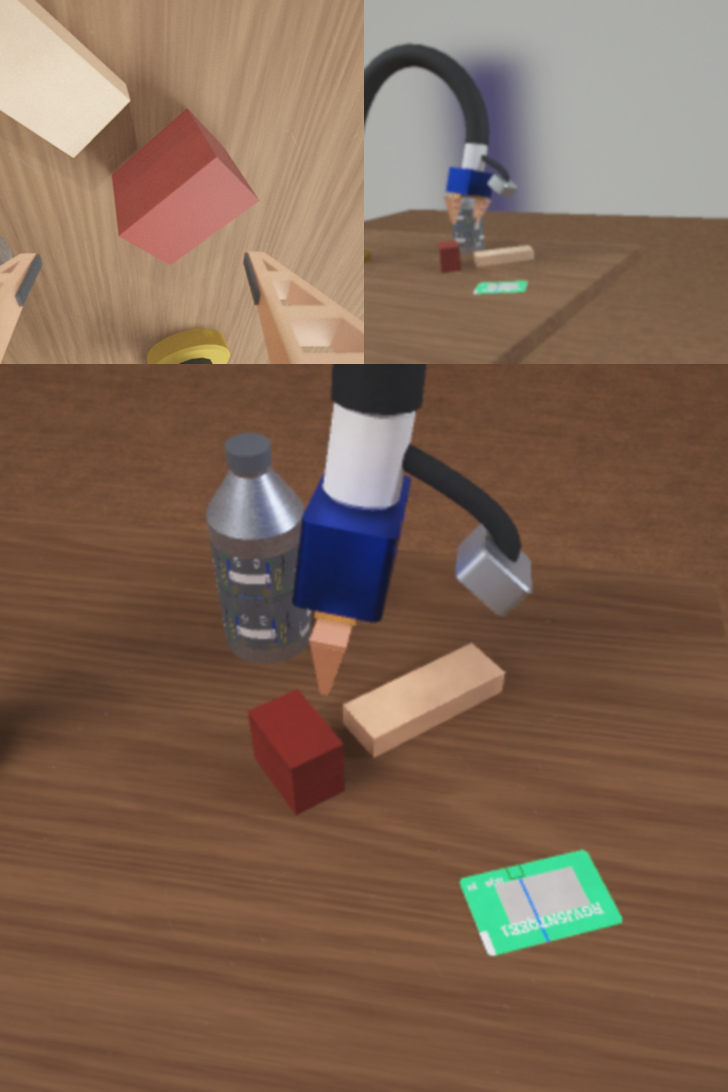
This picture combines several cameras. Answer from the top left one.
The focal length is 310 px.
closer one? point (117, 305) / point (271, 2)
point (271, 2)

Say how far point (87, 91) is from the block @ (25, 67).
roughly 2.5 centimeters

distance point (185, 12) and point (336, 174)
roughly 15.9 centimeters

